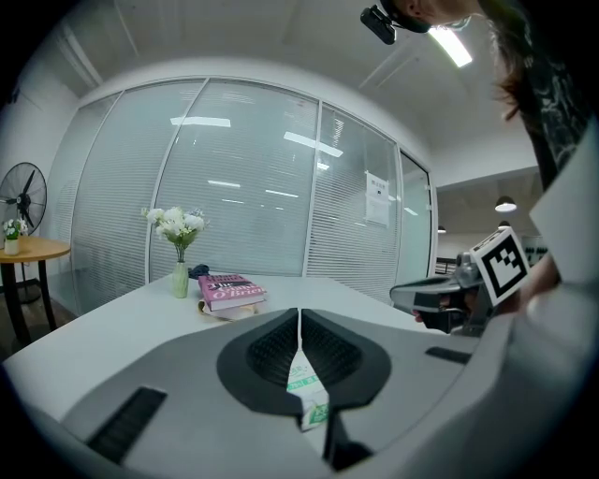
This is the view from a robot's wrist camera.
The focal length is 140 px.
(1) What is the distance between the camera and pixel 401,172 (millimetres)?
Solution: The depth is 1426 millimetres.
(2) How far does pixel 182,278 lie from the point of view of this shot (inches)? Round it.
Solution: Roughly 15 inches.
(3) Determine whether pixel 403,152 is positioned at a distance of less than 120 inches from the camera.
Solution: yes
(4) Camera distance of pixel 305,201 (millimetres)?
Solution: About 1015 millimetres from the camera.
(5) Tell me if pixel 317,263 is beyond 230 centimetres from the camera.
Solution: no
